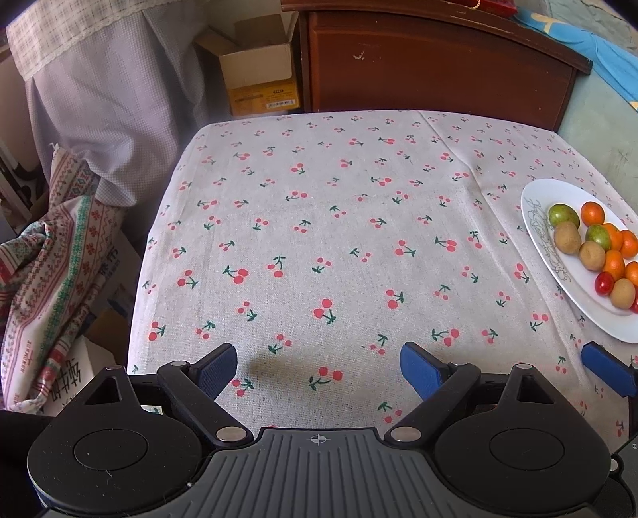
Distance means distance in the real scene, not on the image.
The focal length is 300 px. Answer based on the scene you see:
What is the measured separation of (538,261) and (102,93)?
0.596 metres

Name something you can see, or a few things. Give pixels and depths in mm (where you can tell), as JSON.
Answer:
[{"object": "patterned cloth", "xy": [48, 255]}, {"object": "cardboard box", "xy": [255, 67], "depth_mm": 409}, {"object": "cherry-print cloth", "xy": [339, 222], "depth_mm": 228}]

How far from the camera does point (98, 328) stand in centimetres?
33.7

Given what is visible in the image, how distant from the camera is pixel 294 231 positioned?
8.80 inches

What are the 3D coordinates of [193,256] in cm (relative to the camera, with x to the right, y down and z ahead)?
(-9.5, -1.4, 21.0)

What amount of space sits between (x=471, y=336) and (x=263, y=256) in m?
0.152

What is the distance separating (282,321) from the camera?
180 millimetres

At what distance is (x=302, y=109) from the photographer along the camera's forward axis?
19.67 inches

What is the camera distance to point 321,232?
8.75 inches

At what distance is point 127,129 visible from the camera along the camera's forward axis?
36.1 cm

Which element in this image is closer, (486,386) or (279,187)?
(486,386)

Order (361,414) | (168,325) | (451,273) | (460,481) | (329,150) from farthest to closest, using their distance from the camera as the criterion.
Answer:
(329,150) > (451,273) > (168,325) > (361,414) > (460,481)

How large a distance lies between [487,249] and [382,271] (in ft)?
0.310

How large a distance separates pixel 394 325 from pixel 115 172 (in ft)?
1.406

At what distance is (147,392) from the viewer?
0.082 metres

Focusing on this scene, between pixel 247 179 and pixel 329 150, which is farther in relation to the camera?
pixel 329 150

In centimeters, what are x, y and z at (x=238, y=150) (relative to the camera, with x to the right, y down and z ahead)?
(-8.8, -13.6, 29.4)

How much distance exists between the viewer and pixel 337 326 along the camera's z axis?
17.8 cm
